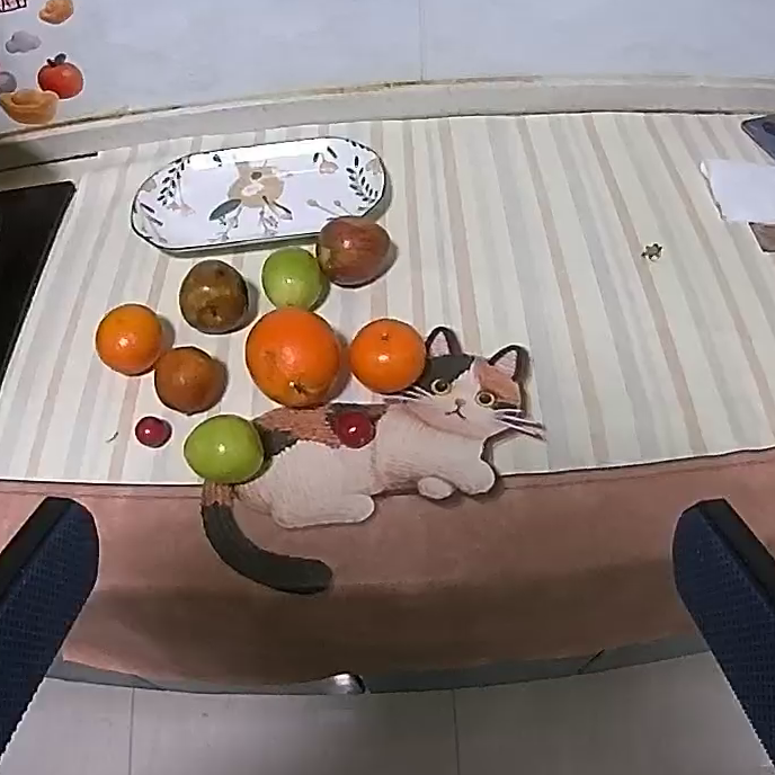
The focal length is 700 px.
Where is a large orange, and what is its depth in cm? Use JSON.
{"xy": [291, 349], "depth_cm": 54.8}
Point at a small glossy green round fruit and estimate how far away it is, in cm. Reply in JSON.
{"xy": [222, 446], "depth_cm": 52.2}
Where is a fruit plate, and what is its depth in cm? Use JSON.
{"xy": [254, 193], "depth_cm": 76.0}
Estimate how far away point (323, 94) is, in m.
0.82
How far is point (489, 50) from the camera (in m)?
0.79
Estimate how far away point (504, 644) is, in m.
0.56
